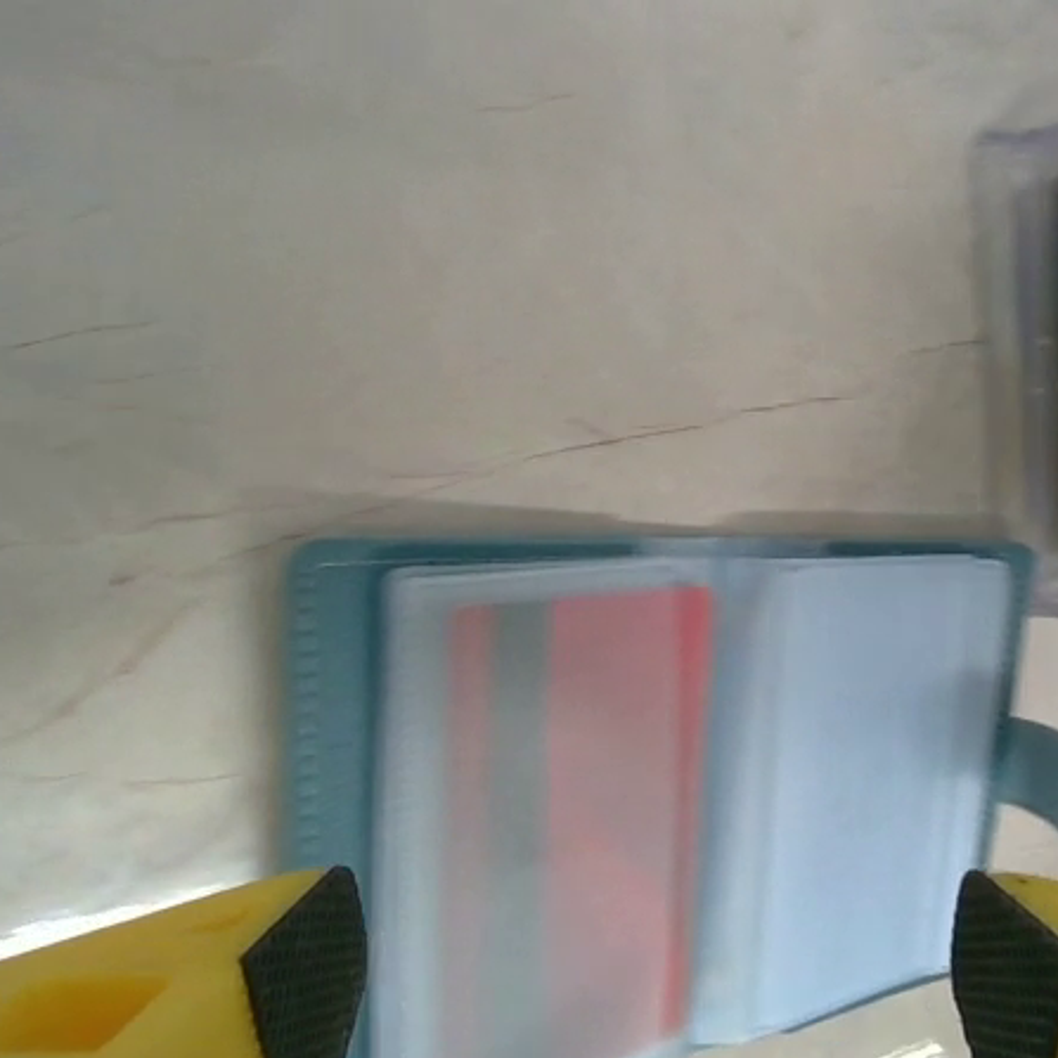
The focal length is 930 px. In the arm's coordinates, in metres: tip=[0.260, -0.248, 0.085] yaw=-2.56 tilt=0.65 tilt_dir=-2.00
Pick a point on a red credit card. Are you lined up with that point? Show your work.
Red credit card: pixel (595, 808)
Going straight down, the gripper lands at: (442, 759)
Gap right in the image ~ 0.026 m
Gap up in the image ~ -0.013 m
Image right, in the arm's axes = (cos(yaw), sin(yaw)) = (cos(-2.56), sin(-2.56)) = (-0.836, -0.549)
Image up, in the arm's axes = (-sin(yaw), cos(yaw)) = (0.549, -0.836)
Move = gap right * image right + gap up * image up = 0.026 * (-0.836, -0.549) + (-0.013) * (0.549, -0.836) = (-0.029, -0.003) m
New position = tip + move = (0.260, -0.248) + (-0.029, -0.003) = (0.231, -0.251) m
Distance to move = sqrt((-0.029)**2 + (-0.003)**2) = 0.029 m
Lined up (within 0.02 m)? 0.029 >= 0.02, so no
